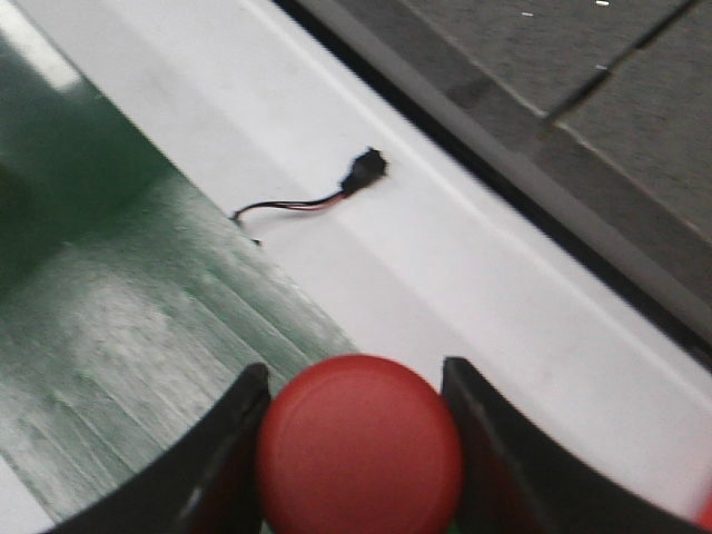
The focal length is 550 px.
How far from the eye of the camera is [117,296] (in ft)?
0.898

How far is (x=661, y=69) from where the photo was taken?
1.155ft

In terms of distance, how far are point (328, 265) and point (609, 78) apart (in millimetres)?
212

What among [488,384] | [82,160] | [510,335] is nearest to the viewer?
[488,384]

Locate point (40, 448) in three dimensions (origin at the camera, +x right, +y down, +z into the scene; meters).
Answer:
(-0.136, 0.085, 0.241)

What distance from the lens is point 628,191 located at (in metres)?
0.317

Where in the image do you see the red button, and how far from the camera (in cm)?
(361, 445), 8.7 cm

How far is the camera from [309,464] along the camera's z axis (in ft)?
0.251

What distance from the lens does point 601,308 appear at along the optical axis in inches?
14.87

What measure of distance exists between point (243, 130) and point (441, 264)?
0.572 ft

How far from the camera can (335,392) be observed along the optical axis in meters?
0.093

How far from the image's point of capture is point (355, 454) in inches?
3.39

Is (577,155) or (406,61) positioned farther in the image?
(406,61)

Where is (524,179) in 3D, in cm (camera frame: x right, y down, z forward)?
(12.1, -5.3, 38.7)

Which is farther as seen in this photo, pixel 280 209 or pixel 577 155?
pixel 280 209

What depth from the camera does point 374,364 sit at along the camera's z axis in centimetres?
9.8

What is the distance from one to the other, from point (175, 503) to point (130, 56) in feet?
1.390

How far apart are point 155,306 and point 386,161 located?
0.194 m
